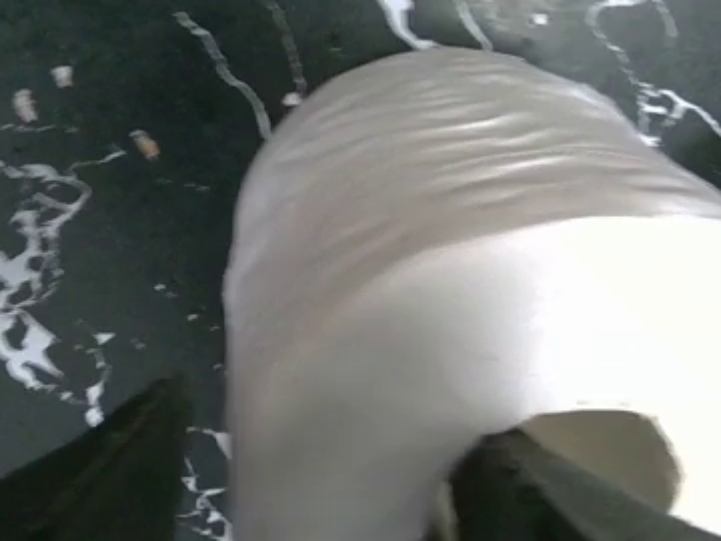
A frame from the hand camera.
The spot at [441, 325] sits 10 centimeters from the camera.
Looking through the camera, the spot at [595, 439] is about 14 centimeters away.
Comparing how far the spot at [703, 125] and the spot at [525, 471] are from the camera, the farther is the spot at [703, 125].
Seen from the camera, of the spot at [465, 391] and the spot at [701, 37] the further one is the spot at [701, 37].
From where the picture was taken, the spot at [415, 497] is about 12 centimeters away.
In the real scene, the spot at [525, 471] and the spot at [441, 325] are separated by 2 centimeters, point to point.
